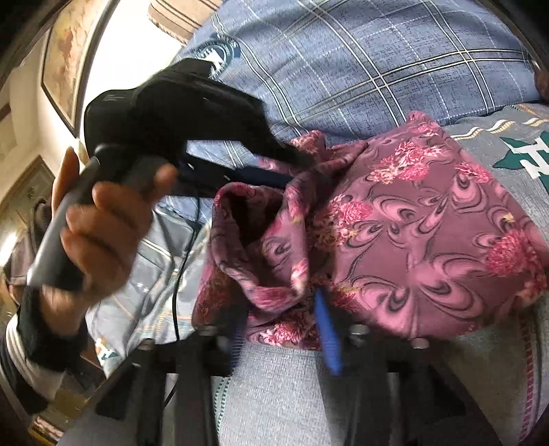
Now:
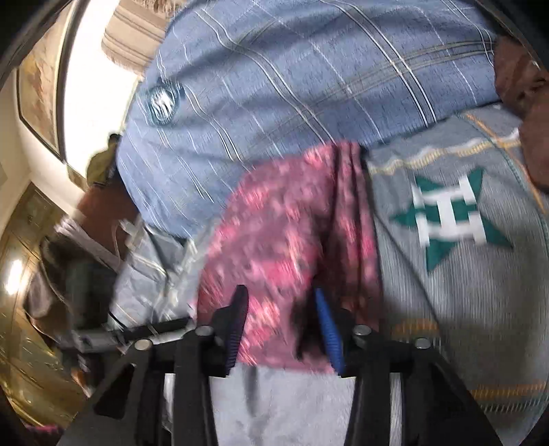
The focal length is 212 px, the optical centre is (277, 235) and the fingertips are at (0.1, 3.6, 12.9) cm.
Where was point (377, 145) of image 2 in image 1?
[444, 123]
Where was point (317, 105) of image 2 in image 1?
[392, 74]
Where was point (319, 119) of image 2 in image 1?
[391, 90]
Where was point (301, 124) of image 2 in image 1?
[372, 91]
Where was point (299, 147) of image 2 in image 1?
[366, 115]
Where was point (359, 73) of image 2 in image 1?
[433, 54]
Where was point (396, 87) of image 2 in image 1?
[463, 72]
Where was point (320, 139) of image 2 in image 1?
[389, 110]
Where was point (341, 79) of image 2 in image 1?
[417, 55]
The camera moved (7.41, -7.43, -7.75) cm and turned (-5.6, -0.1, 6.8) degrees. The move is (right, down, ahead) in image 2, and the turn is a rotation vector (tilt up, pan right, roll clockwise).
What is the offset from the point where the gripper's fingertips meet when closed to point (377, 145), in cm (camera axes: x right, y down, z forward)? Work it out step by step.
Same point in image 1: (444, 123)
Lens distortion: too large to triangulate
Depth ~ 24.6 cm
Right of the camera ~ 13.6 cm
Down from the camera ~ -12.2 cm
Offset = (right, down, depth) - fingertips = (13.6, -12.2, 24.6) - (0.1, 3.6, 12.9) = (13.5, -15.8, 11.7) cm
Between the fingers? no
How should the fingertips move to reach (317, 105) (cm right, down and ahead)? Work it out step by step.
Same point in image 1: (392, 74)
Lens distortion: too large to triangulate
Depth ~ 24.5 cm
Right of the camera ~ 5.5 cm
Down from the camera ~ -17.7 cm
Offset = (right, down, depth) - fingertips = (5.5, -17.7, 24.5) - (0.1, 3.6, 12.9) = (5.4, -21.3, 11.6) cm
Between the fingers? no
